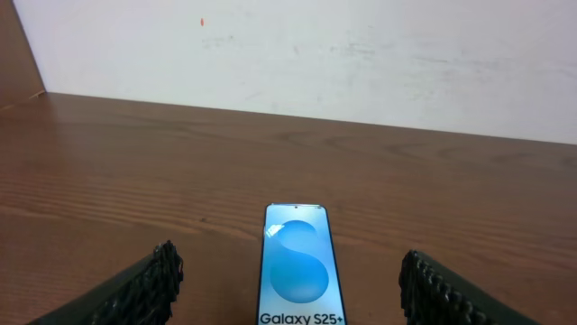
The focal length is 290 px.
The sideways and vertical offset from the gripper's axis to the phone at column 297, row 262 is 0.7 centimetres to the right and 14.3 centimetres down.
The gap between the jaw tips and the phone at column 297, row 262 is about 20.4 centimetres.
